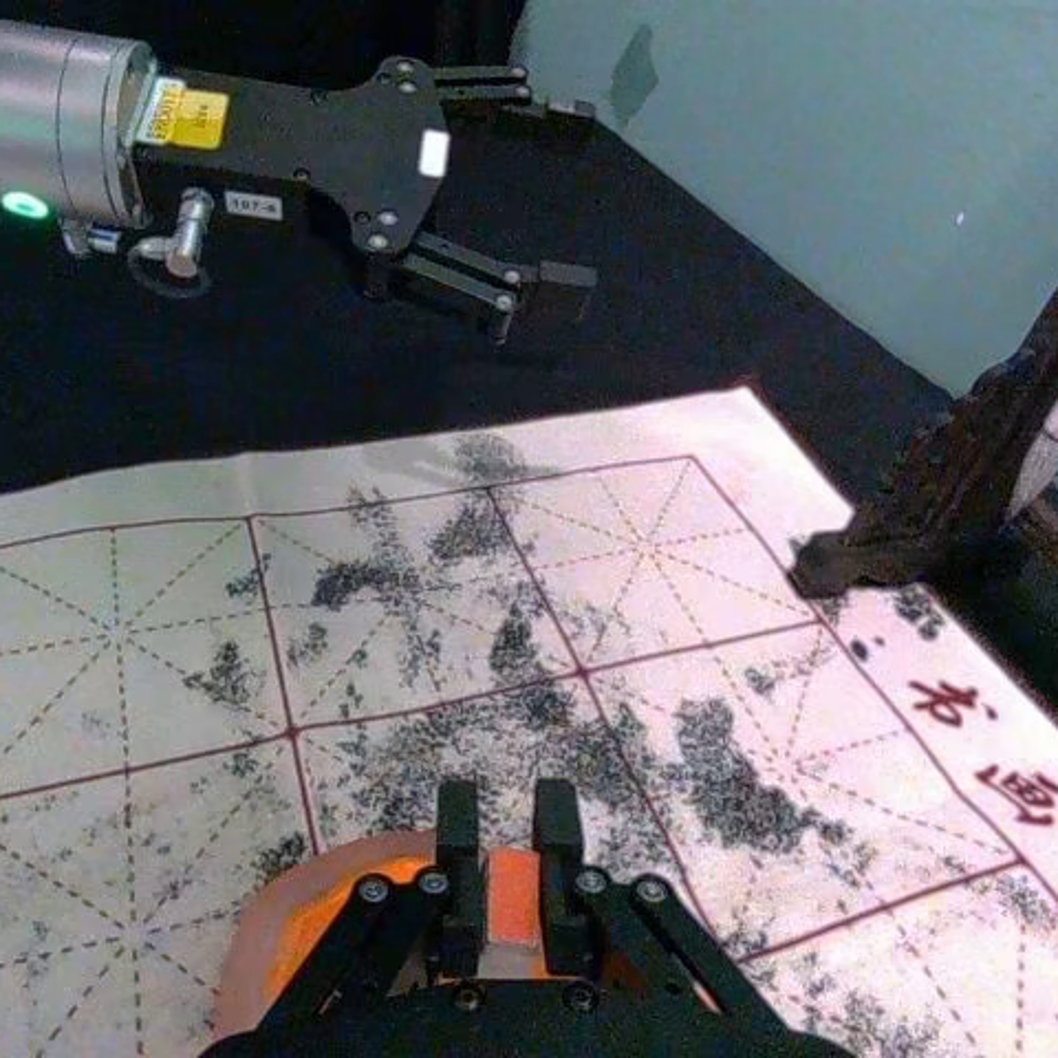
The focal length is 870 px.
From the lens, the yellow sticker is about 27.0 cm away.
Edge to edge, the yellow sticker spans 2.3 cm.
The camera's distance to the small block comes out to 15.1 cm.
